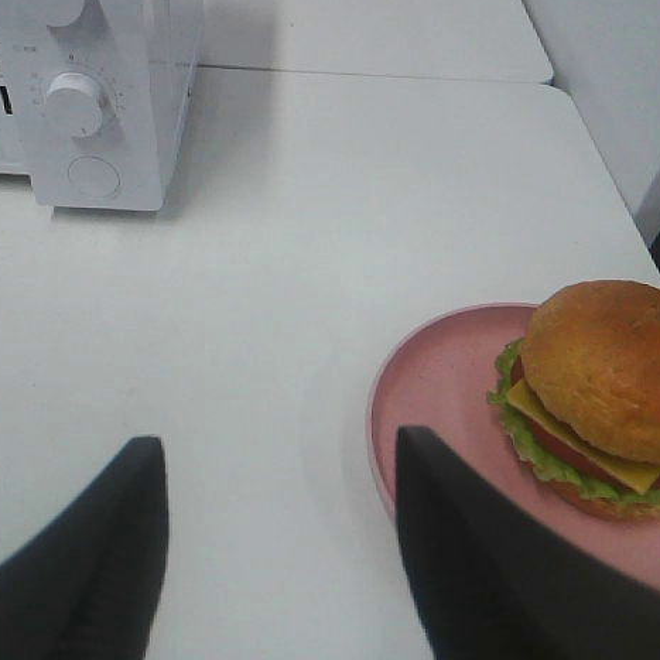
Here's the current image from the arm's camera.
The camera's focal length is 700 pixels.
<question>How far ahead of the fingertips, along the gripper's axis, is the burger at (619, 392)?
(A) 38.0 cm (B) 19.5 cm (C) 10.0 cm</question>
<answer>B</answer>
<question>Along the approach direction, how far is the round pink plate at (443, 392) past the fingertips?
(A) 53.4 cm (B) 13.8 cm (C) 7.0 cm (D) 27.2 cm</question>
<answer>D</answer>
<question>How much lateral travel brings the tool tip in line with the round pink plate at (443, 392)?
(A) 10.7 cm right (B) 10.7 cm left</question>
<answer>A</answer>
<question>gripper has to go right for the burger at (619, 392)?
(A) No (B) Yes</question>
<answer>B</answer>
